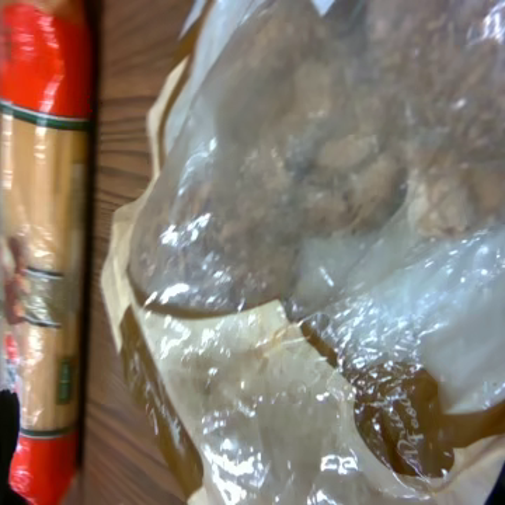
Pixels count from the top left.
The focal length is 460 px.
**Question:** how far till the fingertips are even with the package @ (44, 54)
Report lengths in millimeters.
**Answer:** 137 millimeters.

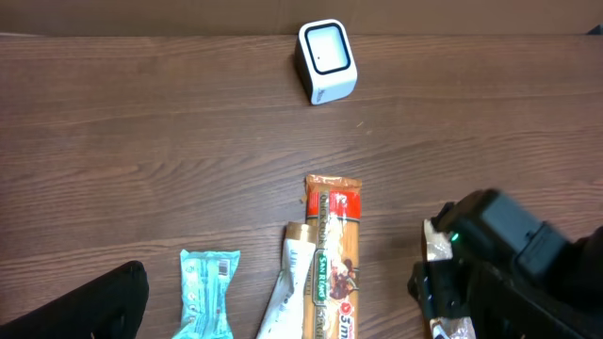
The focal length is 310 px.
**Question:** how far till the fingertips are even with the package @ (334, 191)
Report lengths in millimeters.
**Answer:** 367 millimeters.

